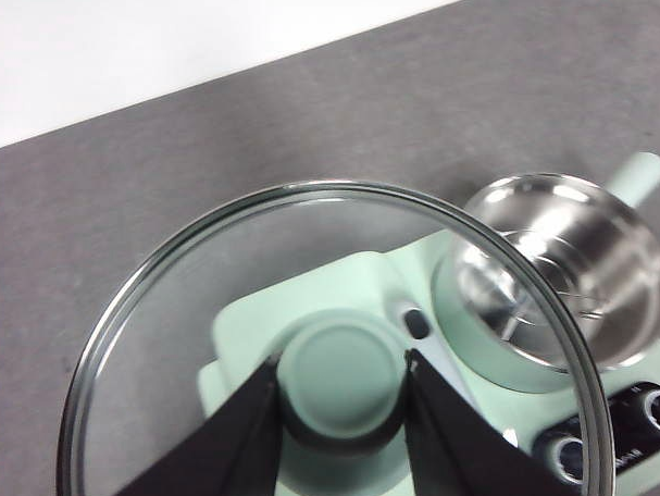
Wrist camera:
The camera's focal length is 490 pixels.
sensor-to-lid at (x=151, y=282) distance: 17 centimeters
